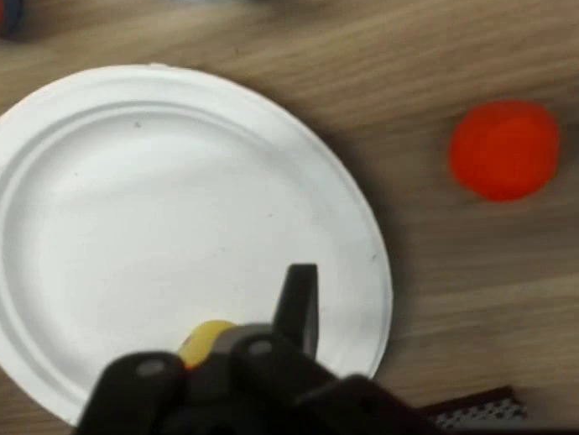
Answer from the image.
Question: Suppose the image were accidentally flipped top-to-bottom. On which side of centre would the orange plushie then be, left or right?
Answer: right

Question: Of the two sideways gaps around the white plate near <165, 233>, is the gap to the left border the larger one?
Answer: no

